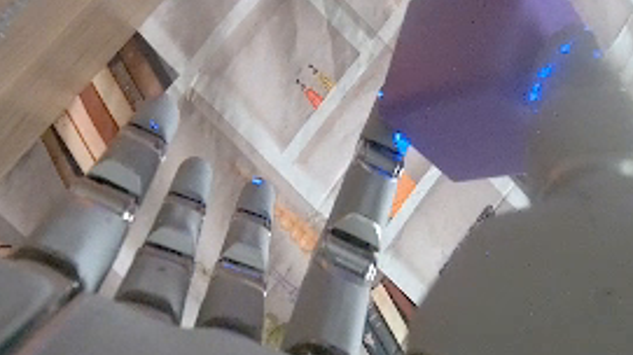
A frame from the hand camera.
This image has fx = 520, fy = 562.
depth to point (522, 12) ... 12.3 centimetres
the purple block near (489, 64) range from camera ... 12.1 centimetres
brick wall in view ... NO
